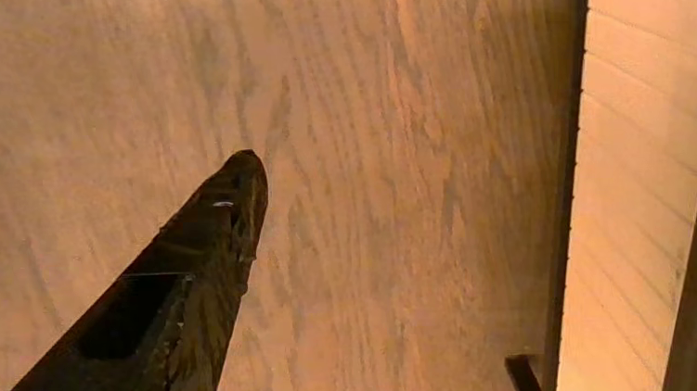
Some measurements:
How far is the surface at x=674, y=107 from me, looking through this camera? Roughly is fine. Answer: ~21 cm
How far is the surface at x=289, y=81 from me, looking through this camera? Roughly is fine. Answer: ~40 cm
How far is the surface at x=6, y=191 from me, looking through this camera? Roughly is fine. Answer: ~42 cm
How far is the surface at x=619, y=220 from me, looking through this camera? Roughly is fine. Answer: ~27 cm
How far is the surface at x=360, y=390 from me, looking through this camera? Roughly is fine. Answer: ~52 cm
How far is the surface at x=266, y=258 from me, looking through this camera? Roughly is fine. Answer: ~45 cm
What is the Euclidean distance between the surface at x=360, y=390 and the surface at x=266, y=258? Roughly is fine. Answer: ~16 cm
